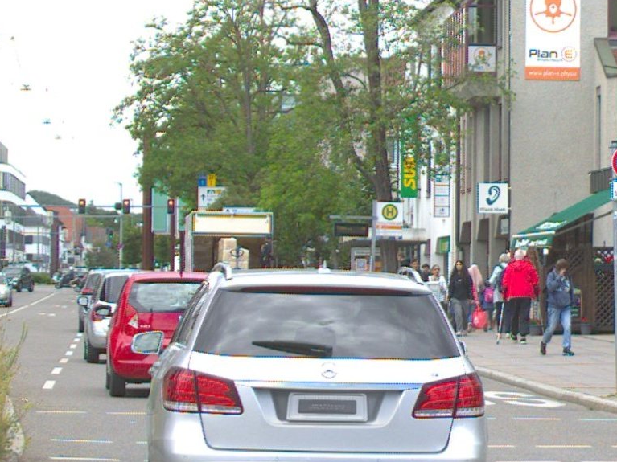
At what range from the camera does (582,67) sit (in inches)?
2952

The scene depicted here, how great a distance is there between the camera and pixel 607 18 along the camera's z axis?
7508cm

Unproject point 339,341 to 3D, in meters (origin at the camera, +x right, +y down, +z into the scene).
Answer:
(0.15, 0.55, 13.75)

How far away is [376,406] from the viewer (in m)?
13.7

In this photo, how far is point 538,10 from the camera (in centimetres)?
7494

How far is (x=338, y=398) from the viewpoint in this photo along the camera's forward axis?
13.7m

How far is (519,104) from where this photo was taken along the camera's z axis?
78.9 metres

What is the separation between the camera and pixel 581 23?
7501 cm

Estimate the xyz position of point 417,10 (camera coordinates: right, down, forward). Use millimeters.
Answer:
(2933, -5918, 74230)

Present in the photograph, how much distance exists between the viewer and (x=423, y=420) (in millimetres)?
13759

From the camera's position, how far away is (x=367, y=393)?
13683 mm
